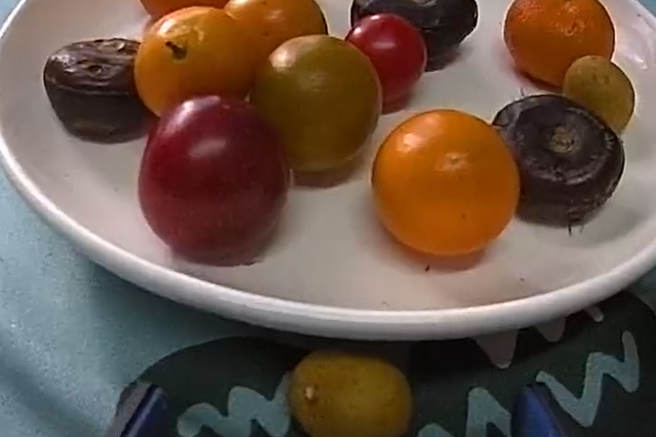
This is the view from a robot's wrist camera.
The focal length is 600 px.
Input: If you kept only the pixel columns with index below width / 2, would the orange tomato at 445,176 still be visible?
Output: No.
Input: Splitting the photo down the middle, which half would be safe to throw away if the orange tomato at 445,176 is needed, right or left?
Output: Left.
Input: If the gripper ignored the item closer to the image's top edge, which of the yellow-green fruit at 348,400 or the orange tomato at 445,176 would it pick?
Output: The yellow-green fruit.
